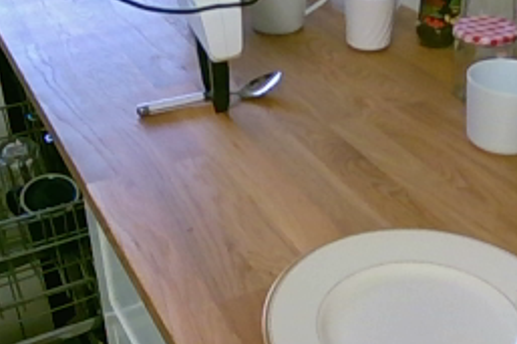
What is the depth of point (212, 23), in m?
0.842
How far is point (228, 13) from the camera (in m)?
0.843
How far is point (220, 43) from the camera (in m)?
0.854
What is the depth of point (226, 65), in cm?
92.3
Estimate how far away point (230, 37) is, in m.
0.855
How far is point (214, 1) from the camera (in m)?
0.838
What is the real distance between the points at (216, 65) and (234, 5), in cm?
9.7
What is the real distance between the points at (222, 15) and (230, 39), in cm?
2.8
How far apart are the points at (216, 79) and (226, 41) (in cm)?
8.6
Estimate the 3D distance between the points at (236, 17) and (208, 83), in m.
0.187
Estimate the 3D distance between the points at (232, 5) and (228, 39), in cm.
3.7
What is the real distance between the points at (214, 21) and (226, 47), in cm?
3.2
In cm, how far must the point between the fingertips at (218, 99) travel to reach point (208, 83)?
3.4
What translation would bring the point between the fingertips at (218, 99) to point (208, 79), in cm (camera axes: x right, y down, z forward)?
-1.5, -2.9, 1.6
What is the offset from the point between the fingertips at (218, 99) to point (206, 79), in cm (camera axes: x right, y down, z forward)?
-1.7, -2.8, 1.5
